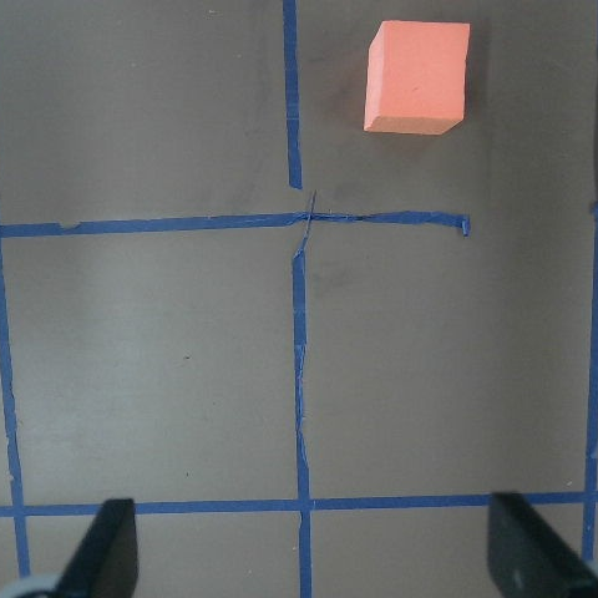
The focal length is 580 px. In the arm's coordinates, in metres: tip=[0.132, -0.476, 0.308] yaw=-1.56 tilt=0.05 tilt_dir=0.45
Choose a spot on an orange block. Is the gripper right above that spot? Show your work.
Orange block: at (416, 59)
Going straight down, the gripper lands at: (291, 348)
Offset right in the picture ≈ 0.087 m
Offset up in the picture ≈ 0.204 m
Picture right, in the arm's axes = (cos(yaw), sin(yaw)) = (cos(-1.56), sin(-1.56)) = (0.011, -1.000)
Picture up, in the arm's axes = (-sin(yaw), cos(yaw)) = (1.000, 0.011)
Move = offset right × picture right + offset up × picture up = 0.087 × (0.011, -1.000) + 0.204 × (1.000, 0.011) = (0.205, -0.085) m
Goal = tip + move = (0.132, -0.476) + (0.205, -0.085) = (0.337, -0.561) m
Distance to move = √(0.205² + (-0.085)²) = 0.222 m
Lined up (within 0.02 m)? 0.222 ≥ 0.02, so no
